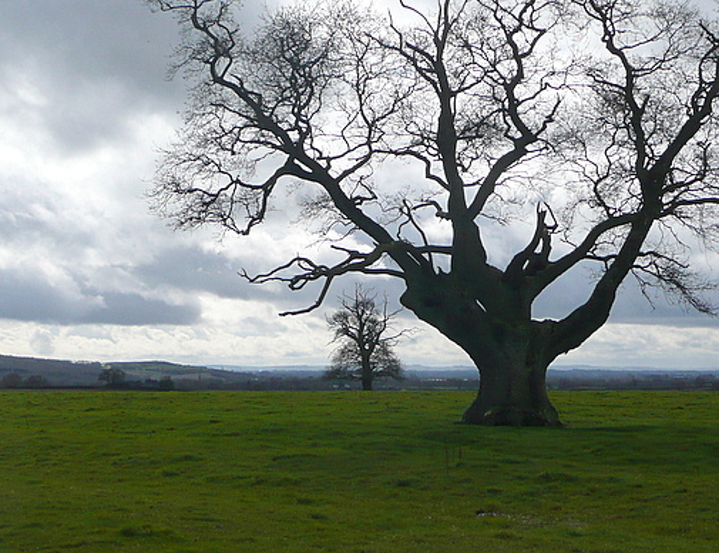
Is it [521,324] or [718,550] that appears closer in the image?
[718,550]

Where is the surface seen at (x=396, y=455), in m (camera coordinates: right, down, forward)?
(1.08, 5.18, 24.33)

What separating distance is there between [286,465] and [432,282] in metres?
8.76

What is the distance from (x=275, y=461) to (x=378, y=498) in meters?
5.84

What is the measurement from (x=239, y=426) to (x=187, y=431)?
1.97 meters

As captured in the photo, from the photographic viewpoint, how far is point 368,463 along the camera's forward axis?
2302 centimetres

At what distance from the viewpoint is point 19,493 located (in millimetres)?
19383

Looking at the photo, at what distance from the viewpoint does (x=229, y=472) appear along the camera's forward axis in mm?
22389

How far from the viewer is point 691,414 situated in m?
37.9

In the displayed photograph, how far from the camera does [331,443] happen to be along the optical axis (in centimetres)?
2687

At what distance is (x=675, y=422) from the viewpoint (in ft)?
108

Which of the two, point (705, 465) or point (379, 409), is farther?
point (379, 409)

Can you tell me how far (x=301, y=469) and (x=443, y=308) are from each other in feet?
28.2

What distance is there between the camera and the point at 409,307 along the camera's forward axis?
96.0 feet

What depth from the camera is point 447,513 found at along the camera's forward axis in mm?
17020

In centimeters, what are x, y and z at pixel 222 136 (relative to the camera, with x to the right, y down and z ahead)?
(-479, -492, 2960)

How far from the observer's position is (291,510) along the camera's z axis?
56.9 feet

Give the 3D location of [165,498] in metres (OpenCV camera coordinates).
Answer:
(-4.34, 4.96, 18.97)

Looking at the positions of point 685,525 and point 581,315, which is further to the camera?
point 581,315

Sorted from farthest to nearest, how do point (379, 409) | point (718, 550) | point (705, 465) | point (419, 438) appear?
point (379, 409), point (419, 438), point (705, 465), point (718, 550)

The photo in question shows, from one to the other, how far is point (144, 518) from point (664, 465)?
1366 cm

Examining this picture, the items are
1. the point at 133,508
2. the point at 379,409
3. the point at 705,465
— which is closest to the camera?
the point at 133,508

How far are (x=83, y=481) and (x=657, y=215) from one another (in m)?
20.1
